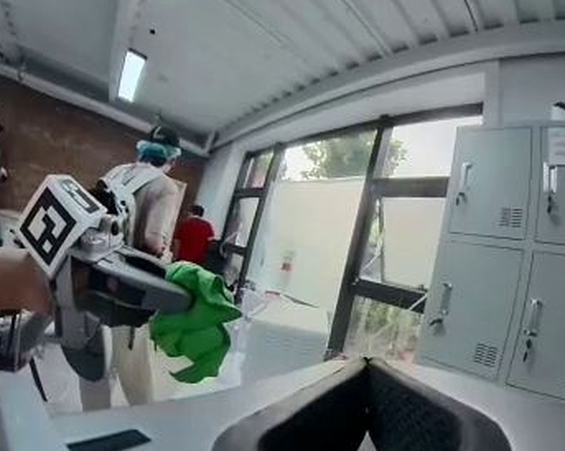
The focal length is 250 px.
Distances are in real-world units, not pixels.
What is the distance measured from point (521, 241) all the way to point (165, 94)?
13.988 feet

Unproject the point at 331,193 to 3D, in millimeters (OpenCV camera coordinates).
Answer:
(471, -320, 2424)

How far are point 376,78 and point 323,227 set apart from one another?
141.8 cm

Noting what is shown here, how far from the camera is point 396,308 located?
5.278 feet

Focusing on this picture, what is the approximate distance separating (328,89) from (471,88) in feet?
4.191

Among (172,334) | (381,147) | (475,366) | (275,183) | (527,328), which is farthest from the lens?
(275,183)

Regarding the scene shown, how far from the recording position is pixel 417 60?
1441 mm

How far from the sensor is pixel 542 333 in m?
0.401

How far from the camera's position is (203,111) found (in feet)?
12.280

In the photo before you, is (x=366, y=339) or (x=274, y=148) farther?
(x=274, y=148)

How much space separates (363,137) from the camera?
230.1cm

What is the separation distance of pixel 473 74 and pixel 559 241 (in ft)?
4.517

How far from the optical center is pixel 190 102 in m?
3.575

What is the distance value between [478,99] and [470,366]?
5.985ft

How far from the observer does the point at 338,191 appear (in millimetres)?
2360

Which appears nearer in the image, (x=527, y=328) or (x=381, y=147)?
(x=527, y=328)

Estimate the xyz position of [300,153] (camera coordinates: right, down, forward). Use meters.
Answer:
(0.197, -0.883, 3.083)

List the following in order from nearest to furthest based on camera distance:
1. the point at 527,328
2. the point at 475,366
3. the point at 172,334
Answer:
the point at 172,334
the point at 527,328
the point at 475,366

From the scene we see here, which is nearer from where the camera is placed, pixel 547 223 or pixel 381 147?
pixel 547 223

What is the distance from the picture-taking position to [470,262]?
0.639 metres

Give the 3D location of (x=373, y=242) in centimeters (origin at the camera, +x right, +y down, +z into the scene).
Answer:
(71.5, 13.7, 190.5)

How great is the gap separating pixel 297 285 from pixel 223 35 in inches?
97.57

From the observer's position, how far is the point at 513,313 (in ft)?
1.603
